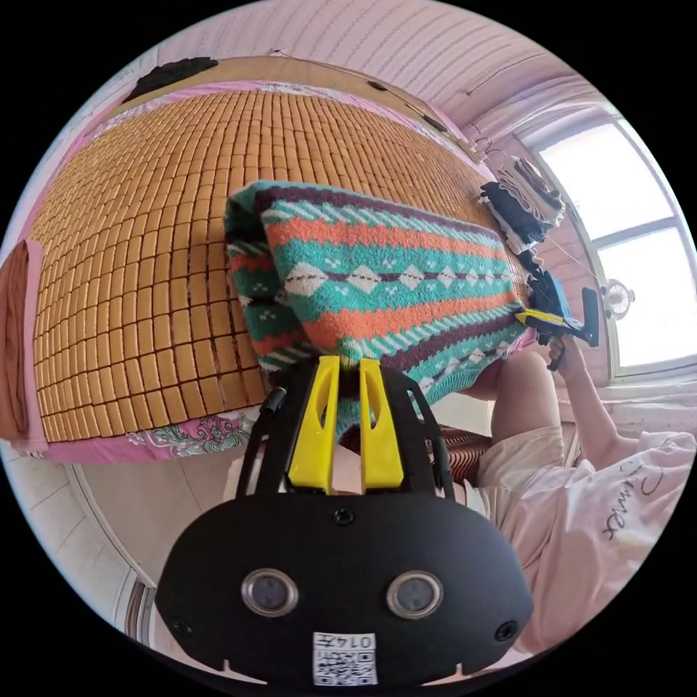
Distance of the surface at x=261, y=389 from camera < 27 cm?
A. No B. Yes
B. Yes
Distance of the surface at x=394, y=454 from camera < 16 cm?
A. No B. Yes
B. Yes
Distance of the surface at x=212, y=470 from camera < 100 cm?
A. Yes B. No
A. Yes
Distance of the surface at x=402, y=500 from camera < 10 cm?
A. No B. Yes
B. Yes
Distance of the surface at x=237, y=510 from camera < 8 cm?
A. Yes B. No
A. Yes
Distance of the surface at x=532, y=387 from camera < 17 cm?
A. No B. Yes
A. No
